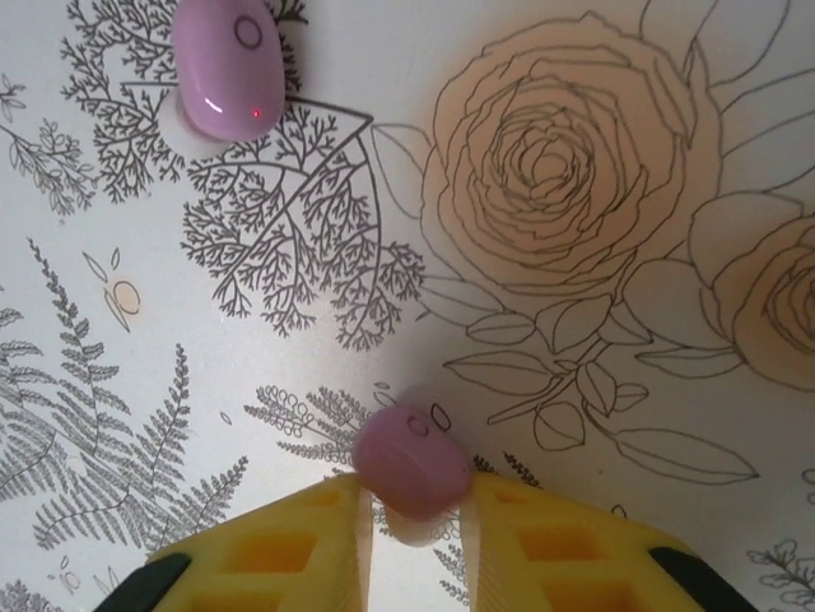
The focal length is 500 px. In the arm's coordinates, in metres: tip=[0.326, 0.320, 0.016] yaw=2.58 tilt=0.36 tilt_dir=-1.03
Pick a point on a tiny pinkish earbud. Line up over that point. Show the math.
Tiny pinkish earbud: pixel (405, 459)
Spot straight below the gripper: (417, 495)
Gap right in the picture ≈ 0.000 m
Gap up in the picture ≈ 0.012 m
Picture right, in the arm's axes = (cos(yaw), sin(yaw)) = (cos(2.58), sin(2.58)) = (-0.846, 0.533)
Picture up, in the arm's axes = (-sin(yaw), cos(yaw)) = (-0.533, -0.846)
Move = gap right × picture right + gap up × picture up = 0.000 × (-0.846, 0.533) + 0.012 × (-0.533, -0.846) = (-0.006, -0.010) m
Goal = tip + move = (0.326, 0.320) + (-0.006, -0.010) = (0.320, 0.310) m
Distance to move = √((-0.006)² + (-0.010)²) = 0.012 m
Lined up before moving (within 0.02 m)? 0.012 < 0.02, so yes
